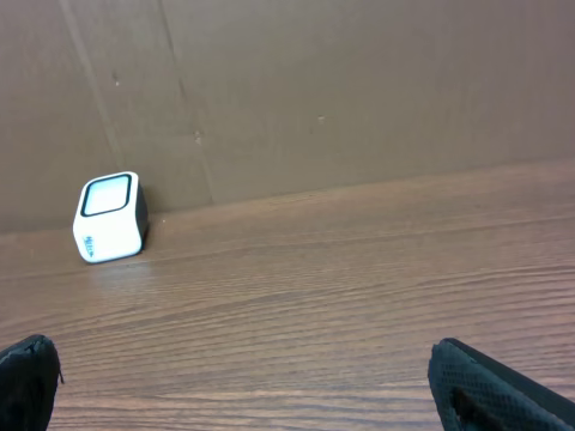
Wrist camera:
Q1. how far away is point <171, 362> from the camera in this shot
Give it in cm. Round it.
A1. The camera sees point <171, 362> at a depth of 34 cm.

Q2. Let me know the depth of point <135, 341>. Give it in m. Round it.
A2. In camera coordinates, point <135, 341> has a depth of 0.37 m.

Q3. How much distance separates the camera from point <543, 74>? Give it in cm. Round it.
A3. Point <543, 74> appears at a camera distance of 55 cm.

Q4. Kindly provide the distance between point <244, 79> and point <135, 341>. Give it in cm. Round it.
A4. distance from point <244, 79> to point <135, 341> is roughly 39 cm

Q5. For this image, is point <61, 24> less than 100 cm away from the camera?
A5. Yes.

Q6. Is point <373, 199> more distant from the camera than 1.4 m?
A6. No.

